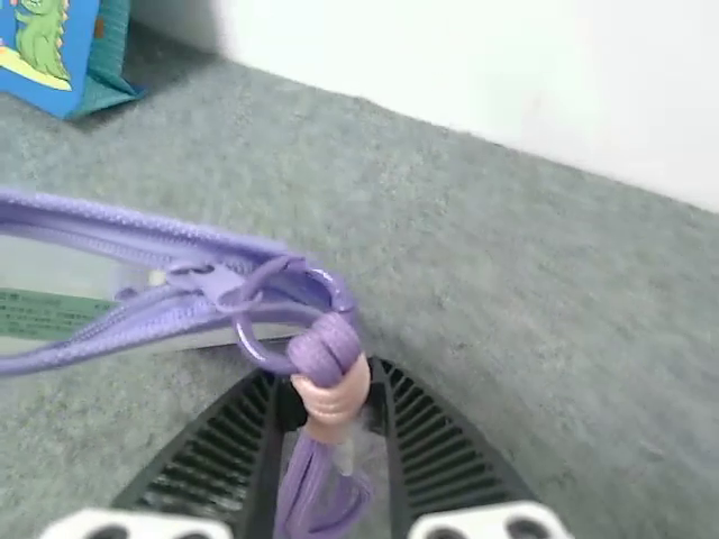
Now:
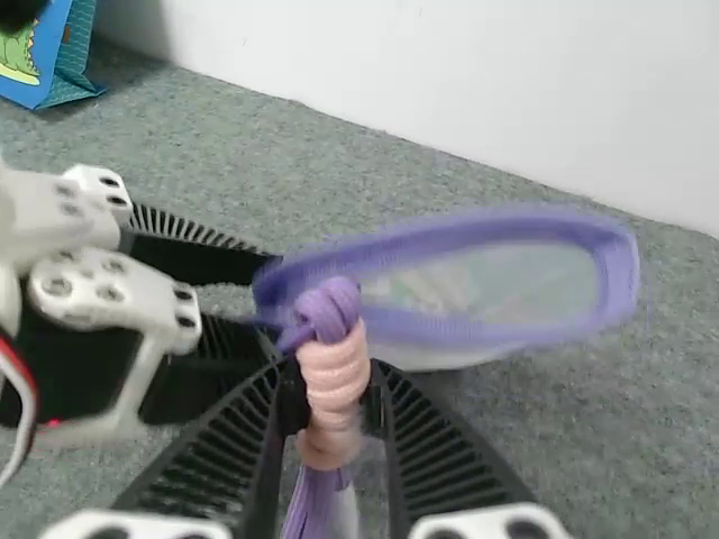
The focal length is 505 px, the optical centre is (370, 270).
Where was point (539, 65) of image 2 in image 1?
[692, 49]
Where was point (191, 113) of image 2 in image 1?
[240, 117]
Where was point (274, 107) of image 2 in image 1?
[336, 106]
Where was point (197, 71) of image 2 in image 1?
[248, 64]
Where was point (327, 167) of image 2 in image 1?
[400, 183]
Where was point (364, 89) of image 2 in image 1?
[446, 82]
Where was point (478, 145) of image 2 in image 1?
[593, 151]
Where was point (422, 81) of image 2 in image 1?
[524, 71]
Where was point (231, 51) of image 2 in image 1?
[287, 40]
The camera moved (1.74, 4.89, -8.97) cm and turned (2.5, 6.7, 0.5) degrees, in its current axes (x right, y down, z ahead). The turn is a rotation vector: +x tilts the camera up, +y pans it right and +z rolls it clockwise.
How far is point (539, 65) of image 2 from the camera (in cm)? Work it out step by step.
In image 1: (692, 49)
Lens distortion: small
With the camera's turn undone = (692, 49) rotated by (-2.5, -6.7, -0.5) degrees = (608, 85)
Shift in x = 608 − 539 = 69 px
Pixels from centre = 608 − 370 = 238 px
Depth = (focal length × move right − pixels from centre × move ahead) / shift = (505 × 1.74 − 238 × (-8.97)) / 69 = (878.7 − (-2134.86)) / 69 = 3013.56 / 69 = 43.7 cm
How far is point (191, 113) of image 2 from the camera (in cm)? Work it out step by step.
In image 1: (240, 117)
Lens distortion: small
With the camera's turn undone = (240, 117) rotated by (-2.5, -6.7, -0.5) degrees = (176, 137)
Shift in y = 137 − 113 = 24 px
Pixels from centre = 137 − 270 = -133 px
Depth = (focal length × move down − pixels from centre × move ahead) / shift = (505 × 4.89 − (-133) × (-8.97)) / 24 = (2469.45 − 1193.01) / 24 = 1276.44 / 24 = 53.2 cm
